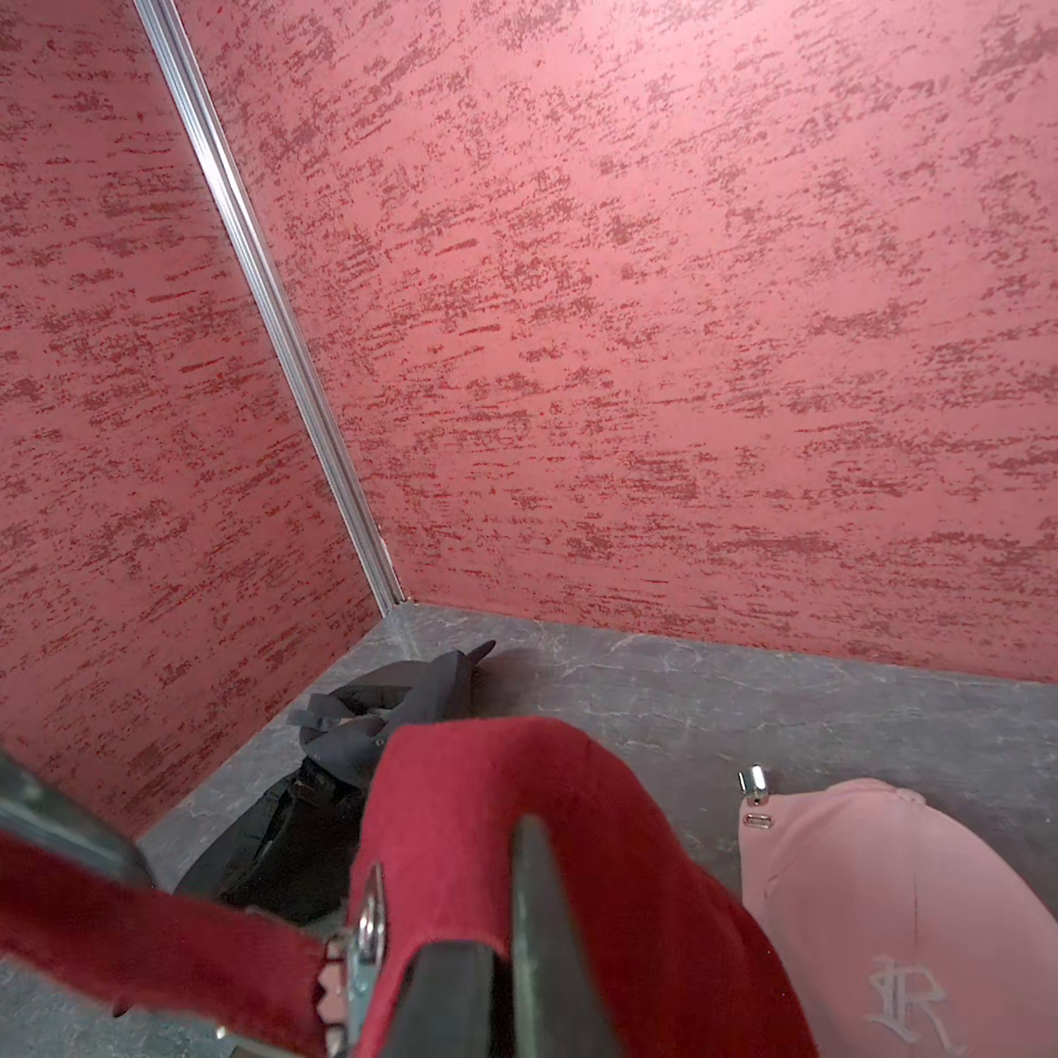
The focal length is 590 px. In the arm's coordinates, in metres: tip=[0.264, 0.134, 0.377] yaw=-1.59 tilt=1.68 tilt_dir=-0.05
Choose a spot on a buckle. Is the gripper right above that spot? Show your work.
Buckle: pixel (366, 924)
Going straight down, the gripper lands: below the image
Error right in the image ≈ -0.016 m
Error up in the image ≈ -0.017 m, ignoring height (the point only appears above the landing spot because of the viewpoint)
Image right, in the arm's axes = (cos(yaw), sin(yaw)) = (cos(-1.59), sin(-1.59)) = (-0.019, -1.000)
Image up, in the arm's axes = (-sin(yaw), cos(yaw)) = (1.000, -0.019)
Move = error right × image right + error up × image up = -0.016 × (-0.019, -1.000) + (-0.017) × (1.000, -0.019) = (-0.017, 0.016) m
New position = tip + move = (0.264, 0.134) + (-0.017, 0.016) = (0.247, 0.150) m
Length of the move = √((-0.017)² + 0.016²) = 0.023 m
Lined up (within 0.02 m)? 0.023 ≥ 0.02, so no
